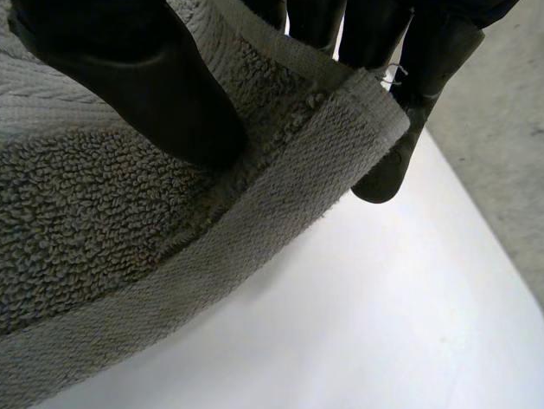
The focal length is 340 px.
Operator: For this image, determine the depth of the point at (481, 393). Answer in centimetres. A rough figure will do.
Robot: Approx. 30 cm.
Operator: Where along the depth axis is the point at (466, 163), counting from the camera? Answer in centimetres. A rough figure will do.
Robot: Approx. 47 cm.
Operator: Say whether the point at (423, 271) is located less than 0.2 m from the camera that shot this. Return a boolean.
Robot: False
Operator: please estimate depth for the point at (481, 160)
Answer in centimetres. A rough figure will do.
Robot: Approx. 46 cm.
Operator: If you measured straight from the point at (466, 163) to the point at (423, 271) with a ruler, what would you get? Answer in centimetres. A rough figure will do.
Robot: Approx. 23 cm.
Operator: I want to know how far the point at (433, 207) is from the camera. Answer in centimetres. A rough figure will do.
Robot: Approx. 38 cm.
